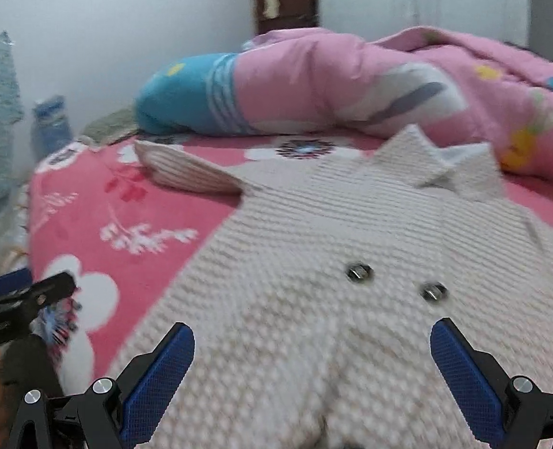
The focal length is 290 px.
Report the depth value at point (183, 354). A rough figure will do. Answer in a sentence.
Answer:
It's about 10cm away.
What's the z-distance of point (138, 55) from the camera? A rough figure will do. Tell me briefly.
Answer:
Somewhere near 188cm.
I'd like to know the distance between the bunched pink quilt located at (456, 90) and point (487, 268). A rough figure will do. Tell me briefly.
Answer:
Roughly 42cm in a straight line.
Please report the distance between the lens and point (140, 173). A rough figure will do. Answer in a sentence.
Answer:
Point (140, 173) sits about 60cm away.
Is the gap between the camera and the cream knitted cardigan located at (313, 272) smaller than 37cm?
Answer:
yes
What is the distance between point (80, 284) and the cream knitted cardigan located at (313, 272), measured point to point? A rough figure will do. Tell me briefly.
Answer:
Straight line: 31cm.
How much distance separates the camera from the bunched pink quilt located at (456, 90)? A rough figure will do. Answer in a sentence.
Answer:
I'd say 48cm.
